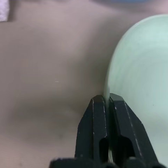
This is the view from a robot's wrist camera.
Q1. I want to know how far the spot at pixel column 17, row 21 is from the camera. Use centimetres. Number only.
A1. 11.2

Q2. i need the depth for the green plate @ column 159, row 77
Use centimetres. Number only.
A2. 13.4

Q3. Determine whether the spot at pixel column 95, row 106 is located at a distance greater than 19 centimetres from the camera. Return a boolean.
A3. false

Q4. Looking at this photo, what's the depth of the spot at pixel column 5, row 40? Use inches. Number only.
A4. 4.2

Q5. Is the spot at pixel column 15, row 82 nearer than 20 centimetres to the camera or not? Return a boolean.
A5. true

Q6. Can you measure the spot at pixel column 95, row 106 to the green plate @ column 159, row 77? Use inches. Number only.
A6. 3.5

